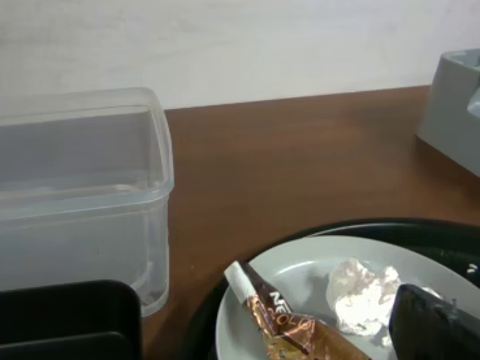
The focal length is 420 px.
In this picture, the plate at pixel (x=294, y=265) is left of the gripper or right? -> right
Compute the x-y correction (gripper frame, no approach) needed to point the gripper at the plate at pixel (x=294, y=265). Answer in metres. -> right by 0.082 m and down by 0.142 m
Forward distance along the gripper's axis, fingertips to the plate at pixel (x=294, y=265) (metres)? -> 0.185 m
